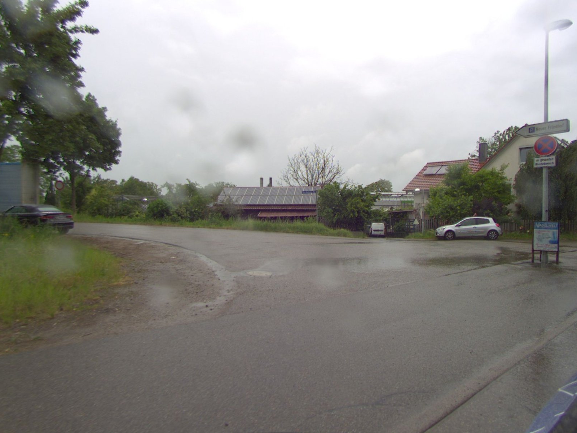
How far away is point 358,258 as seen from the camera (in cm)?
1081

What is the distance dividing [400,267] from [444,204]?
61.9 feet

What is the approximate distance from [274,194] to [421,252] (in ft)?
74.5

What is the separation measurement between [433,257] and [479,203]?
1766 centimetres

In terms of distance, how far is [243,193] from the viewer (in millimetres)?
35014

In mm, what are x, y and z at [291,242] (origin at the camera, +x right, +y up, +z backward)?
(119, -1060, -15447)

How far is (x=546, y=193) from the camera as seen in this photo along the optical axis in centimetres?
2462

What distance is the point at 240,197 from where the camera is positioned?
31.4 meters

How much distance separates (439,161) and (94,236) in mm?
34498

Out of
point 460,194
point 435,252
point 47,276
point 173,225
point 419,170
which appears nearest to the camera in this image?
point 47,276

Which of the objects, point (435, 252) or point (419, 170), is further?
point (419, 170)

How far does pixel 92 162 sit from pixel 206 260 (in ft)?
72.9

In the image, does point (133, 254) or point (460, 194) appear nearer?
point (133, 254)

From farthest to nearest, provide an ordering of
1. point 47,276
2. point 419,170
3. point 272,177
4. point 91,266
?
point 272,177
point 419,170
point 91,266
point 47,276

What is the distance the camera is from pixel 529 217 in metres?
26.3

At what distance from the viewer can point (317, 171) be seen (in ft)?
124

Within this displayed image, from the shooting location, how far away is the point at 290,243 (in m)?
14.6

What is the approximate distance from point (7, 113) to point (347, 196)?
22947 mm

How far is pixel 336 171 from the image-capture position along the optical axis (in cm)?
3828

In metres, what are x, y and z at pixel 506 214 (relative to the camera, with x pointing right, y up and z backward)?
(15.38, 0.14, -25.58)

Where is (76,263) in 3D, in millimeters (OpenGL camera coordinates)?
(-3863, -827, -6474)

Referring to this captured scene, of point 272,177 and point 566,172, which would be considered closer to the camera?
point 566,172

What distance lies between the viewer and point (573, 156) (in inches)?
944
